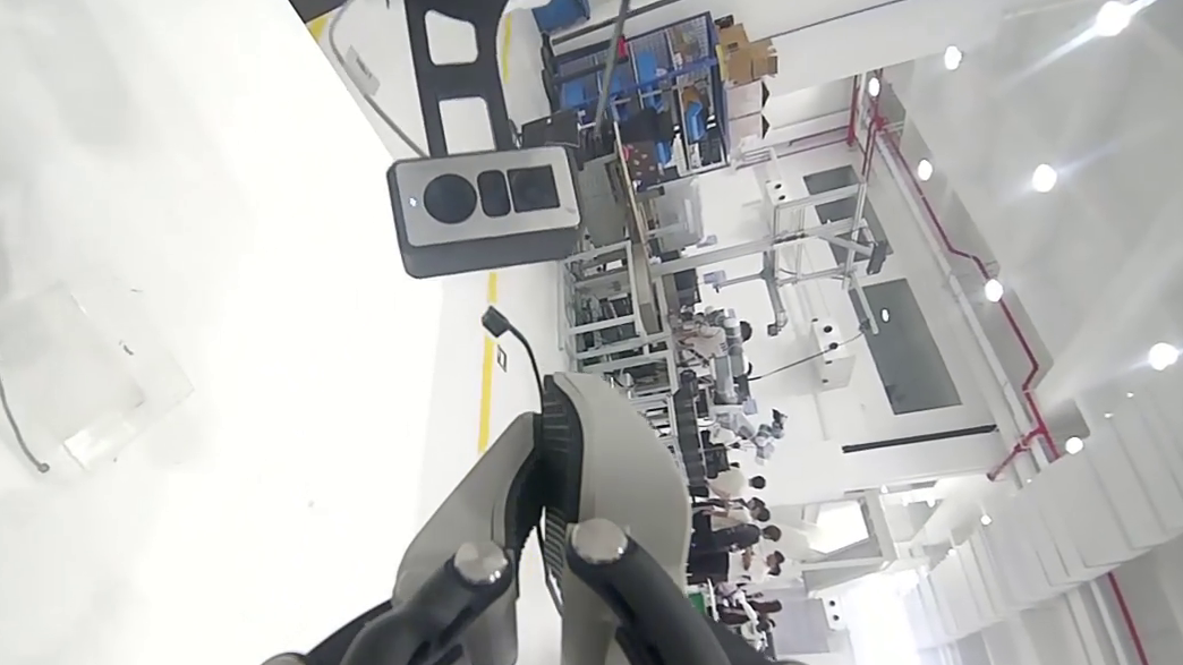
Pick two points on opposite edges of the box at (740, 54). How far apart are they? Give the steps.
Physical size ≈ 48.2 cm
Endpoints: (718, 56), (775, 51)
Size in pixels = √((775 − 718)² + (56 − 51)²) = 57 px
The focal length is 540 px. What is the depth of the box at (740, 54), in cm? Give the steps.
Distance from the camera = focal length × physical size ÷ size in pixels = 540 × 48.2 ÷ 57 = 456.6 cm
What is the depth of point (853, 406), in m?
6.109
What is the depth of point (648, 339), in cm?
457.4
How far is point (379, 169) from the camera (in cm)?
74.7
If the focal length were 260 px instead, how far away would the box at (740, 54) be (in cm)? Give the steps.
Distance from the camera = focal length × physical size ÷ size in pixels = 260 × 48.2 ÷ 57 = 219.9 cm
